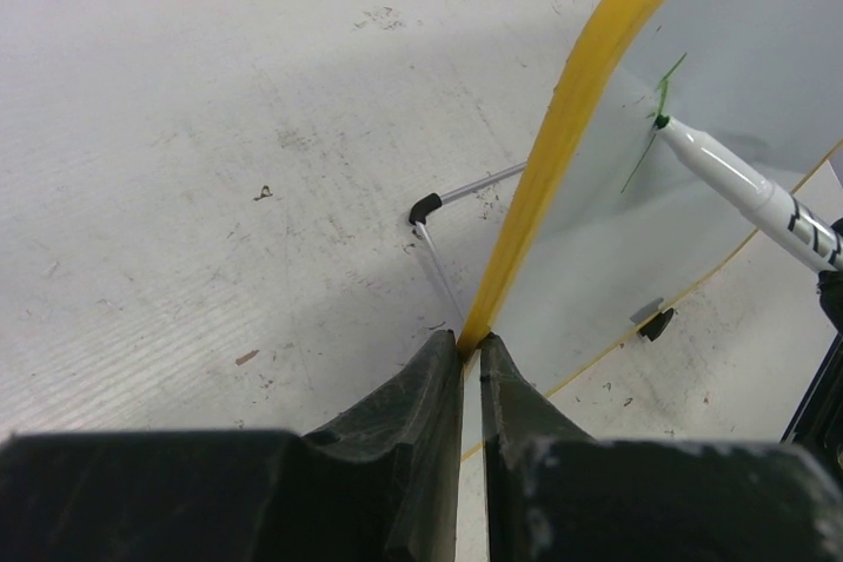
Operator: Is the white marker further left than the gripper is?
Robot: No
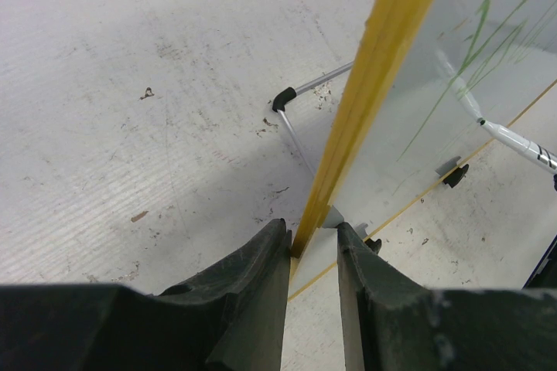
Operator: Is the white marker at 524,146 further left than the gripper is?
Robot: No
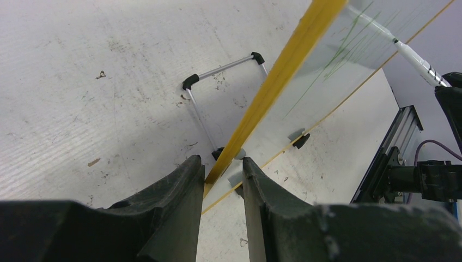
Operator: Is the white marker at 433,78 further left than the gripper is?
Robot: No
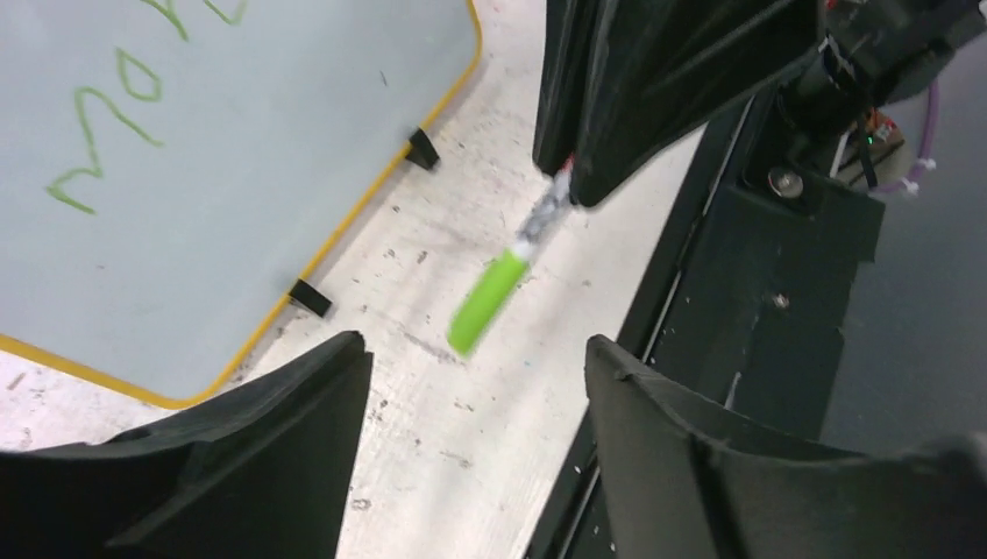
Operator: Is the whiteboard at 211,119 further left than the gripper is?
Robot: Yes
